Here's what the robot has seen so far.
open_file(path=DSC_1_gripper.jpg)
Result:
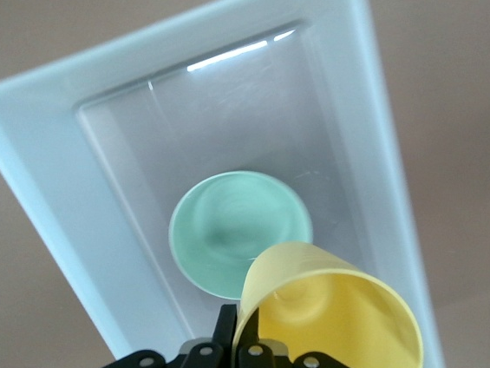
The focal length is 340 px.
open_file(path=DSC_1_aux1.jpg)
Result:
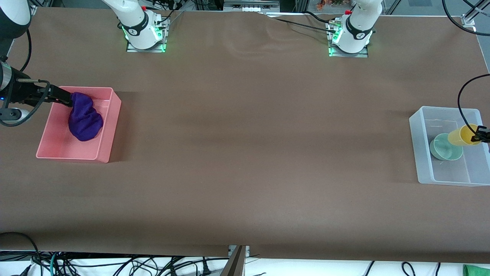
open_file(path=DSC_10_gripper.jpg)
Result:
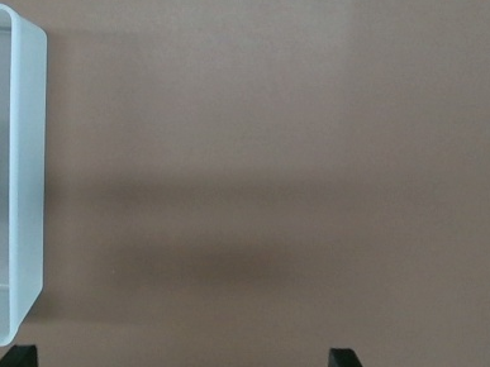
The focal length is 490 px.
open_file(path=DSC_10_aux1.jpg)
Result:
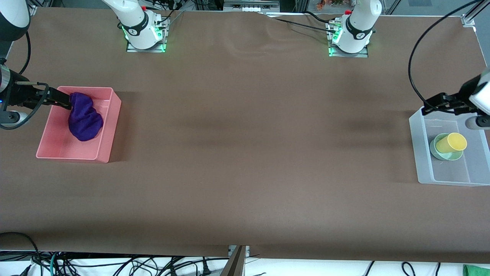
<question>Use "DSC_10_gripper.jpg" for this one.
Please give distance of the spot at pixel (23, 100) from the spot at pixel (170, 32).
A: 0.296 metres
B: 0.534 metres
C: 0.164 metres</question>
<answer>C: 0.164 metres</answer>
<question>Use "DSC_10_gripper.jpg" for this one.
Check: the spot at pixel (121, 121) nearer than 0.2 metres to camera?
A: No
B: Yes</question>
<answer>A: No</answer>
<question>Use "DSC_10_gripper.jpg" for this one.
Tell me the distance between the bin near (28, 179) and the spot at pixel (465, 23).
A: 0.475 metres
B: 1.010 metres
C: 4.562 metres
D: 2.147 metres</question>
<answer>A: 0.475 metres</answer>
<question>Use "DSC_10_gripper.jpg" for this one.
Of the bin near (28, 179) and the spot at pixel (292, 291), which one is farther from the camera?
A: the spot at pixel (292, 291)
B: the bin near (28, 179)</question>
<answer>A: the spot at pixel (292, 291)</answer>
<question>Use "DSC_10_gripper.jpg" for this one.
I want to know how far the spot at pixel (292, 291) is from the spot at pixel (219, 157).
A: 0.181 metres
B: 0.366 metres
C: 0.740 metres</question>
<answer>A: 0.181 metres</answer>
